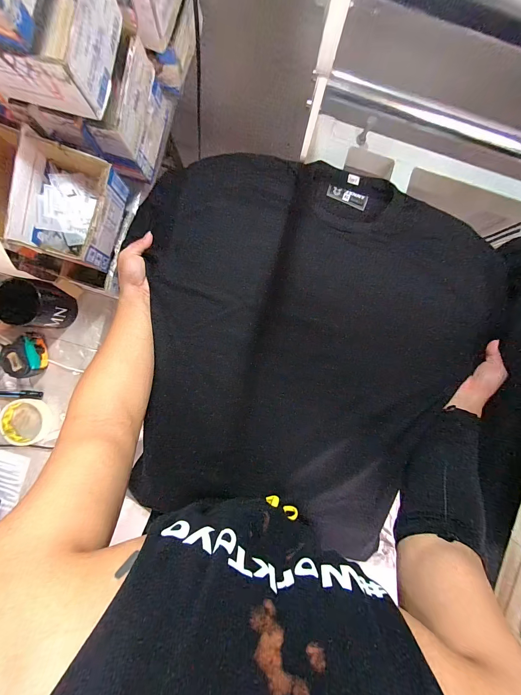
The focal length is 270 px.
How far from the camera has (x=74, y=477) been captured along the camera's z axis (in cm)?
25.8

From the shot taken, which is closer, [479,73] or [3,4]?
[3,4]

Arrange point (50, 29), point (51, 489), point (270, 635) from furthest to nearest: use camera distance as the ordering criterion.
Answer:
point (50, 29), point (51, 489), point (270, 635)

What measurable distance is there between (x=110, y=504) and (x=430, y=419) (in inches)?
18.34

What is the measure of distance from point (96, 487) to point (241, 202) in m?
0.44

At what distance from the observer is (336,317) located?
484mm

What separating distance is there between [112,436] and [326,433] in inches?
12.95

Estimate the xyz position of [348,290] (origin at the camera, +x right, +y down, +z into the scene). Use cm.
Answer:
(15.3, -9.9, 47.7)

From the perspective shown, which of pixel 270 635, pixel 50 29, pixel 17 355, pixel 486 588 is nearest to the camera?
pixel 270 635

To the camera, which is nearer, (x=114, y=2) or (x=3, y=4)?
(x=3, y=4)

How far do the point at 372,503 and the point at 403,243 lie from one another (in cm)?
44.5

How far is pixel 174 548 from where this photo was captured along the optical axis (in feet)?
0.73

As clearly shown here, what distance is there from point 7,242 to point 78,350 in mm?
229

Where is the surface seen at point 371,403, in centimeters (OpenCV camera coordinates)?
(19.7, 9.9, 48.2)

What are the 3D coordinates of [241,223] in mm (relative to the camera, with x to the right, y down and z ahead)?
(-32, -206, 460)

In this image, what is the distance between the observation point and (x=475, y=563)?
30.1 centimetres

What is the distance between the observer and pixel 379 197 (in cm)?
47.1

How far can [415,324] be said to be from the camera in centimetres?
48.1

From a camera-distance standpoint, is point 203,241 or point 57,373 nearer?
point 203,241

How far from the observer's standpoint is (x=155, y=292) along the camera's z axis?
467 mm

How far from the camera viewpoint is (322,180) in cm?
46.6

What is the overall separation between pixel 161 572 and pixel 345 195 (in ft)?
1.78

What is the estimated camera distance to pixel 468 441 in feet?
1.39
